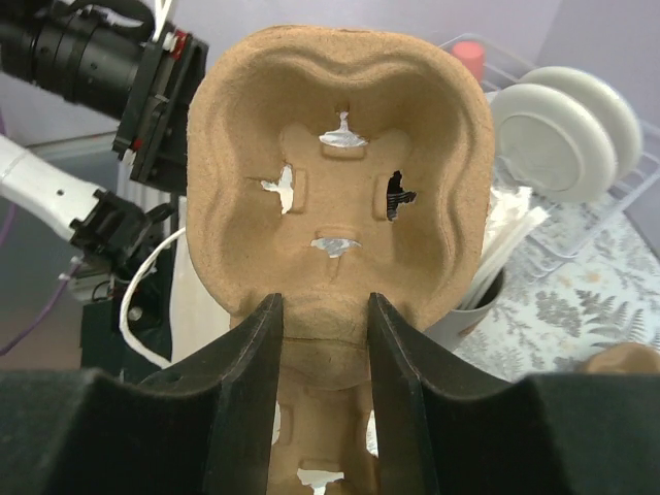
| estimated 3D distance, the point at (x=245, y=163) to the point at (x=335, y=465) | 6 inches |
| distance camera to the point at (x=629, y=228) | 25 inches |
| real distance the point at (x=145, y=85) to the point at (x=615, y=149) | 21 inches |
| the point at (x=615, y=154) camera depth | 20 inches |
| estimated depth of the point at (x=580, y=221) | 25 inches |
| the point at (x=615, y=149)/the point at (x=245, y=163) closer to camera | the point at (x=245, y=163) |
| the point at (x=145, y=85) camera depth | 10 inches |
